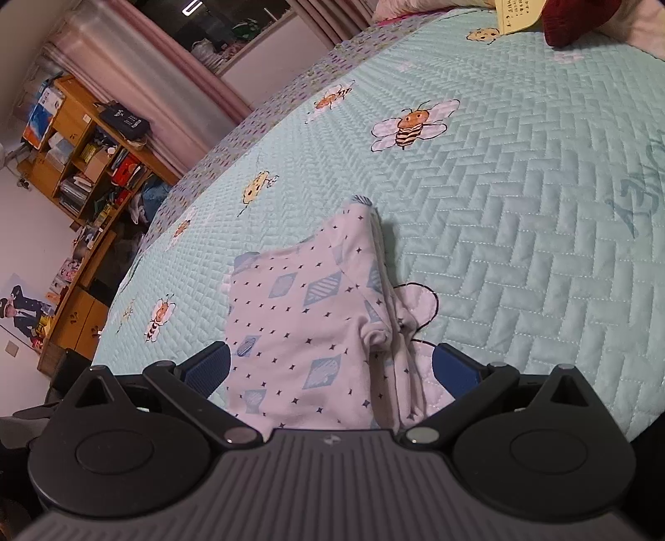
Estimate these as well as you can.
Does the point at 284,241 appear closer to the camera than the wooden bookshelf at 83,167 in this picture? yes
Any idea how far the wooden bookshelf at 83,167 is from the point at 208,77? ~1301 millimeters
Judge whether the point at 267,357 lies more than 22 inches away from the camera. no
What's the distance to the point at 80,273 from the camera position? ~1472 millimeters
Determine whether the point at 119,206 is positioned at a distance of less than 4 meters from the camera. yes
